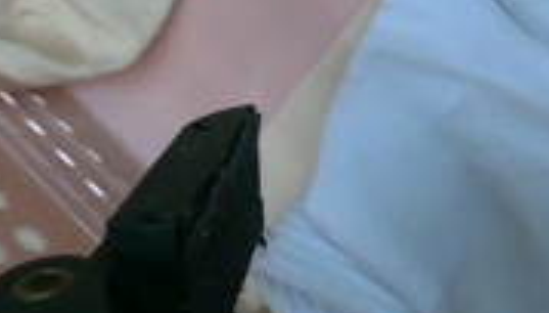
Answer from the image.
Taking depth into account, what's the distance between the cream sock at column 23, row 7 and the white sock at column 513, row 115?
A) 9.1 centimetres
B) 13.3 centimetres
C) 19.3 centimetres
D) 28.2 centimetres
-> B
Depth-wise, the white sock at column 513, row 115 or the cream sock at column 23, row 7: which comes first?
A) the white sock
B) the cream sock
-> A
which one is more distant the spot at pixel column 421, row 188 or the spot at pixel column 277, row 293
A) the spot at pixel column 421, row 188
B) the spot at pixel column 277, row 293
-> B
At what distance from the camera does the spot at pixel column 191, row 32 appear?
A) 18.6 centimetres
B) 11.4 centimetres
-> A
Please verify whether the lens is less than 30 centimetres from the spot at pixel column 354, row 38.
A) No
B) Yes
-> B
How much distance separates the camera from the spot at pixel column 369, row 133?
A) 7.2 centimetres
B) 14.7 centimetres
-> B
